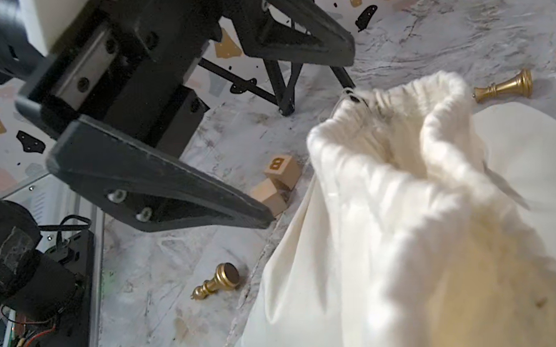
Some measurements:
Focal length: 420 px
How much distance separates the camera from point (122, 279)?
Around 0.562 metres
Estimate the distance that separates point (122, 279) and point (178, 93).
Around 0.395 metres
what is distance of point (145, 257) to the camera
Around 0.572 metres
